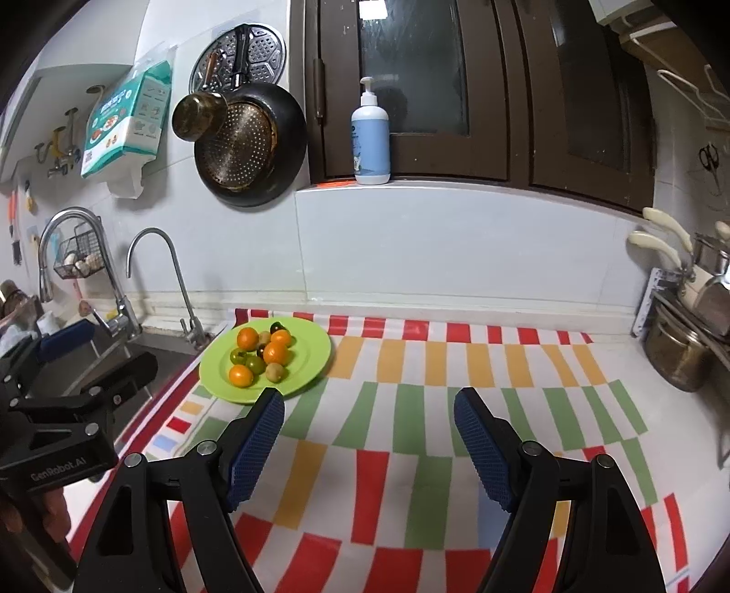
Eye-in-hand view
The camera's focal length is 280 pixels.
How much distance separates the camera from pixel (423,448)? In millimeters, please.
287 millimeters

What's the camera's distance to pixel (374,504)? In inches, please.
9.0 inches

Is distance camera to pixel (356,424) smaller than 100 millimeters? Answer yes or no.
no

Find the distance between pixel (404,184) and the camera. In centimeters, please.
41.6 centimeters

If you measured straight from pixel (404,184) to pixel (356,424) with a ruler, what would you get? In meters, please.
0.362 meters

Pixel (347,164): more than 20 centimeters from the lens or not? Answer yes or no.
yes

